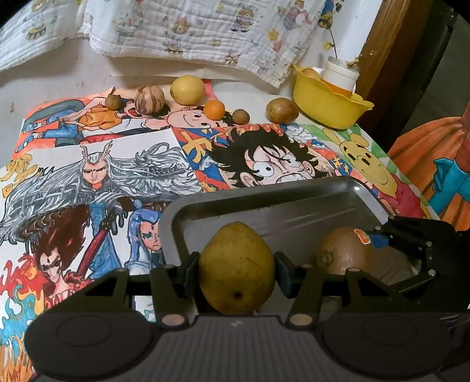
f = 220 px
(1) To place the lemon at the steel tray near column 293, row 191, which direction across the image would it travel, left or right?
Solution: right
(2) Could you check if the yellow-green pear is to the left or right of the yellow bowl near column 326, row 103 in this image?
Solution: left
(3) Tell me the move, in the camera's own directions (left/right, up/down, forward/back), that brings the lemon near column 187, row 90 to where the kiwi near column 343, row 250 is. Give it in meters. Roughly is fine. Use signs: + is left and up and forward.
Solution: -0.17, -0.23, -0.16
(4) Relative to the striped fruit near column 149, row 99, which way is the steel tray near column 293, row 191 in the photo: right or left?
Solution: right
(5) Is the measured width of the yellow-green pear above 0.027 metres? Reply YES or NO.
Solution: YES
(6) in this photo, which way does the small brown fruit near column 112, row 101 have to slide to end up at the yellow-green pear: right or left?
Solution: right
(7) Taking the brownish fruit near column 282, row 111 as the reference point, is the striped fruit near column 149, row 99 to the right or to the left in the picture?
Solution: left
